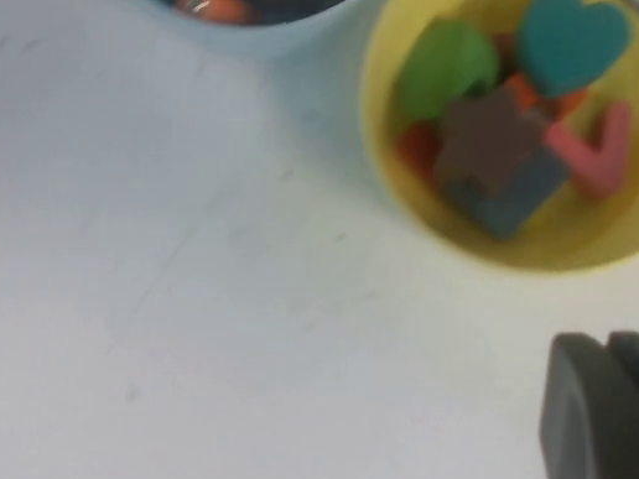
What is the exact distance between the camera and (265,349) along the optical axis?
283 mm

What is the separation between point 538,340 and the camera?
0.282 metres

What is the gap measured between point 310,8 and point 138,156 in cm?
8.8

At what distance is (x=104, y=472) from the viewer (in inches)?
10.86

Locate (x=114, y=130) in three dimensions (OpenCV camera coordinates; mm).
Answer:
(-81, -43, 297)

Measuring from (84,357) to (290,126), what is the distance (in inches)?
4.71

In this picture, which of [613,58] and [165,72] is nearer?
[613,58]

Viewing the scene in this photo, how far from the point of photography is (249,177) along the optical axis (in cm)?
29.7

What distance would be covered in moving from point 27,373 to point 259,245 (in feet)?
0.327

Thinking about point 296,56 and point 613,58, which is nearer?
point 613,58

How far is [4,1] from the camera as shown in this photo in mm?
305

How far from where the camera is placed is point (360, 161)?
0.973 feet

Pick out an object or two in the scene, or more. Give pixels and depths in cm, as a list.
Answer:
- yellow bowl [391,176]: 26.1 cm

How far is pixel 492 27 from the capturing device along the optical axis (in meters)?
0.289

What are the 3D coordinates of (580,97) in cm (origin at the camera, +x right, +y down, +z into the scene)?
(9.6, -5.3, 27.8)

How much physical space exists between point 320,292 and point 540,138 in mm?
98

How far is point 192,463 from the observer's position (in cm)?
27.6
